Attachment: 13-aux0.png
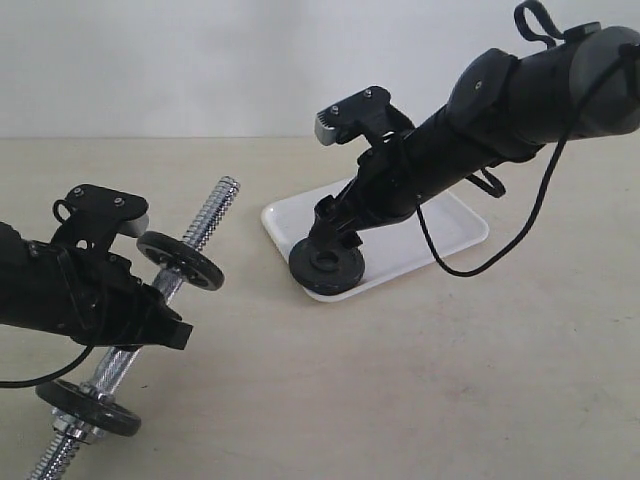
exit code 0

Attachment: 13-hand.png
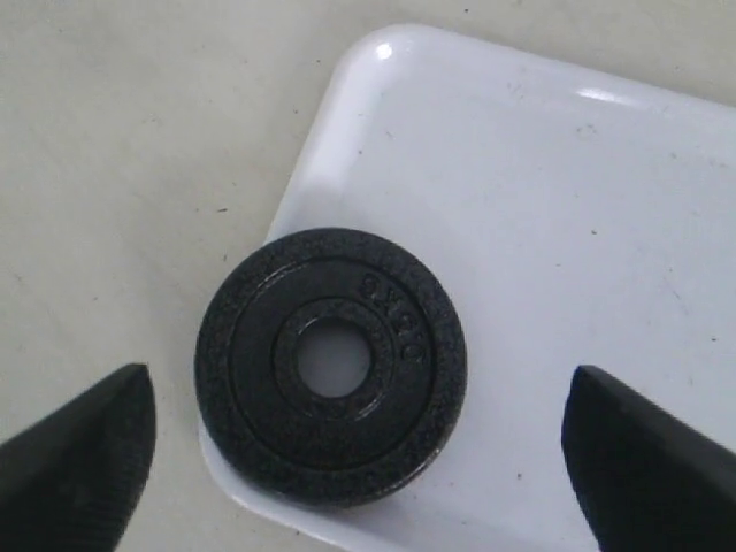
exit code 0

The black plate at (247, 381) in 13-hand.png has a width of 89 mm.
